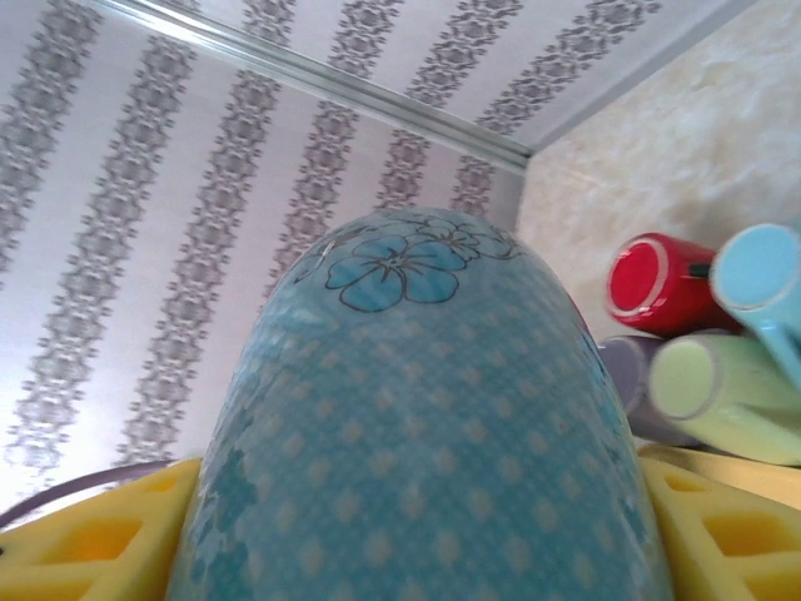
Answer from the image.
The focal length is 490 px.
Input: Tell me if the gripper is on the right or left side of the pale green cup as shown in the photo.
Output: Left
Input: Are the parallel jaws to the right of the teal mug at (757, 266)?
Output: No
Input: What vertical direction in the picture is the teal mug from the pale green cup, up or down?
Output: Up
